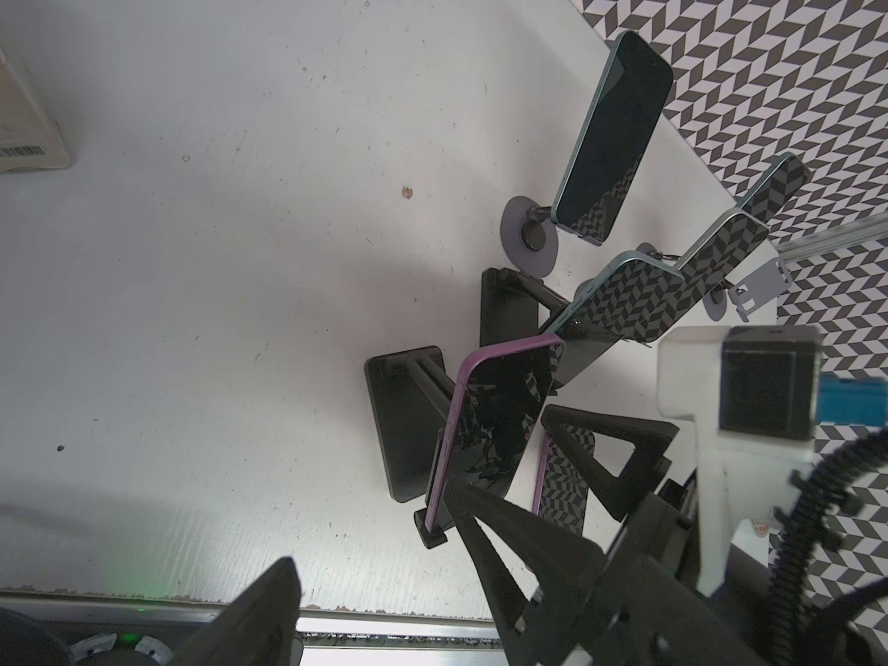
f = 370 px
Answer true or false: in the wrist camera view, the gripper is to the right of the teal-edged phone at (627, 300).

false

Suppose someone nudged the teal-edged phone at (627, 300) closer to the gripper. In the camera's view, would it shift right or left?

left

